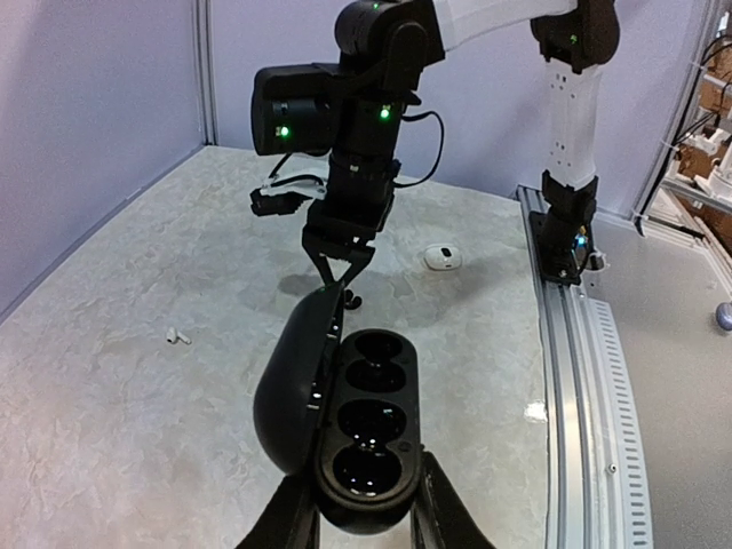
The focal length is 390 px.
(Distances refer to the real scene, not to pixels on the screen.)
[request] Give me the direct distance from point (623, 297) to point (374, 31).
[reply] around 21.6in
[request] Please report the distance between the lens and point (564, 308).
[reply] around 20.0in
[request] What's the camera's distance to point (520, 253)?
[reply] around 23.5in
